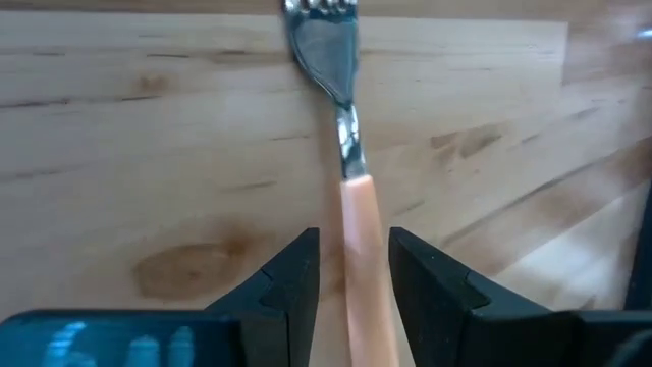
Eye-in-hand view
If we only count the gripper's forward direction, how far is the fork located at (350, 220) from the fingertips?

0.7 cm

